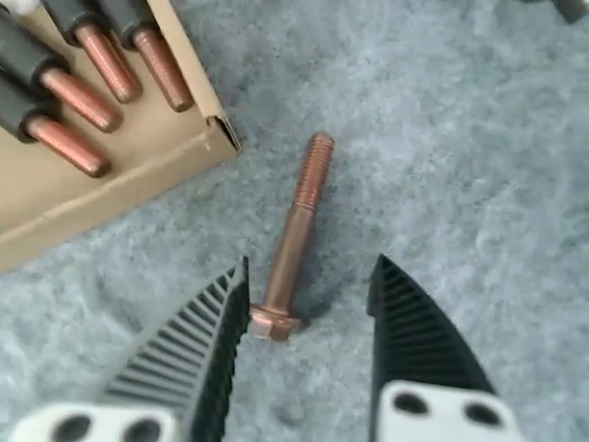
Question: Work out how far the bare copper bolt at pixel x=296, y=235 is from the camera's viewpoint.
(A) 32.1 centimeters
(B) 68.4 centimeters
(C) 15.1 centimeters
Answer: C

Question: depth of the spot at x=546, y=93
(A) 3.5 centimeters
(B) 7.5 centimeters
(C) 16.1 centimeters
(D) 34.4 centimeters
Answer: C

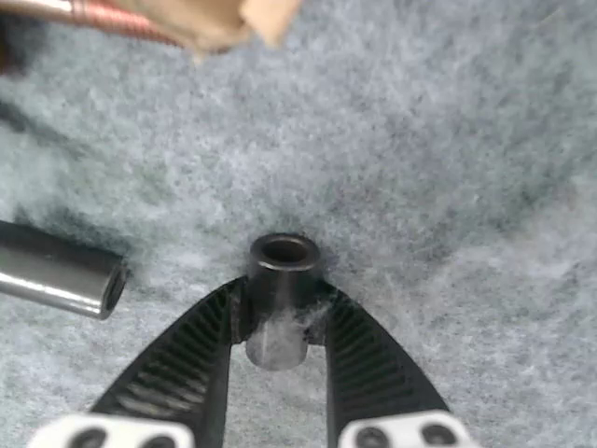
Question: Work out how far the black sleeve at pixel x=283, y=267 is from the camera's viewpoint.
(A) 19.7 centimeters
(B) 76.4 centimeters
(C) 10.0 centimeters
(D) 38.8 centimeters
Answer: C

Question: depth of the spot at x=562, y=394
(A) 13.6 centimeters
(B) 108.2 centimeters
(C) 54.1 centimeters
(D) 27.1 centimeters
Answer: A

